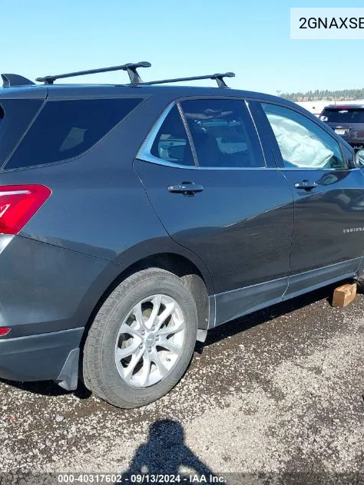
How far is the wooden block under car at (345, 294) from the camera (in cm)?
465.2
